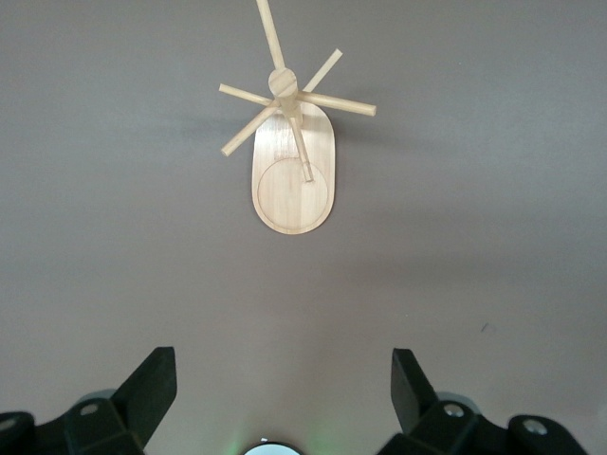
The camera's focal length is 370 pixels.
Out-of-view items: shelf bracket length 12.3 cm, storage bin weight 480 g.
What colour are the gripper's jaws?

The gripper's jaws are black.

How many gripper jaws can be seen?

Two gripper jaws can be seen.

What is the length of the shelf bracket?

The shelf bracket is 12.3 cm long.

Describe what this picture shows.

A pale wooden stand with a rounded base and several pegs sits on a plain grey surface, with two dark gripper jaws and part of a light round object at the bottom edge.

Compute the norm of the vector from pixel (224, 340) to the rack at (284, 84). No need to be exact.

504 mm

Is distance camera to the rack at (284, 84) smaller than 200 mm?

Nope

